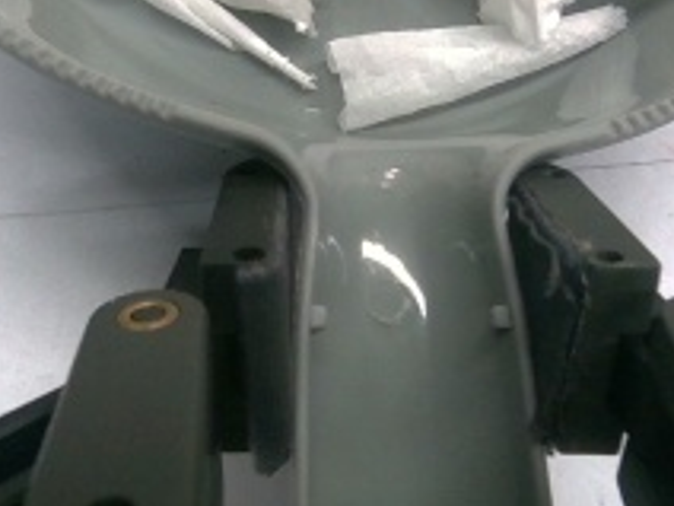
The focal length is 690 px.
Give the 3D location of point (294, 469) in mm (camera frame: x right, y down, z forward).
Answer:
(-5, 26, 81)

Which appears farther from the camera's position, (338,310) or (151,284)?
(151,284)

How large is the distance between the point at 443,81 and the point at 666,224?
5.3 cm

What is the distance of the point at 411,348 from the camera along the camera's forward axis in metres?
0.089

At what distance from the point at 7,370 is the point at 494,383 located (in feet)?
0.241

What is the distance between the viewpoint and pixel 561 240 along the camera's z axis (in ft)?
0.269

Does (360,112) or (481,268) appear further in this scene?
(360,112)

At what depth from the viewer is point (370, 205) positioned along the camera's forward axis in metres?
0.100

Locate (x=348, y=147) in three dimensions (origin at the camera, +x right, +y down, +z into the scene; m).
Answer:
(0.002, -0.016, 0.106)

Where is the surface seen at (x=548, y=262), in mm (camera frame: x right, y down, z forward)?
(26, 1, 85)

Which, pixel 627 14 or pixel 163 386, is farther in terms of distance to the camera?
pixel 627 14

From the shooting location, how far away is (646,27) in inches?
4.89

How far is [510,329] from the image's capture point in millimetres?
89

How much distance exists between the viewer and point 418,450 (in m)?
0.082

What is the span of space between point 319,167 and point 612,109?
0.151ft

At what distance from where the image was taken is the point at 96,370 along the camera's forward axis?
66 millimetres

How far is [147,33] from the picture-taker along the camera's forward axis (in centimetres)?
12.3

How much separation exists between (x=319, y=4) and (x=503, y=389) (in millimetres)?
83

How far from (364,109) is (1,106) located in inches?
2.51

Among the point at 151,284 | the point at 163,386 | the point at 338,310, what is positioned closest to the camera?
the point at 163,386

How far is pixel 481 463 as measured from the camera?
0.267ft

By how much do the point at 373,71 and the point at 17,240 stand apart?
2.63 inches

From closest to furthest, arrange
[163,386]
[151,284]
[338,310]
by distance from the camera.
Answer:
[163,386]
[338,310]
[151,284]
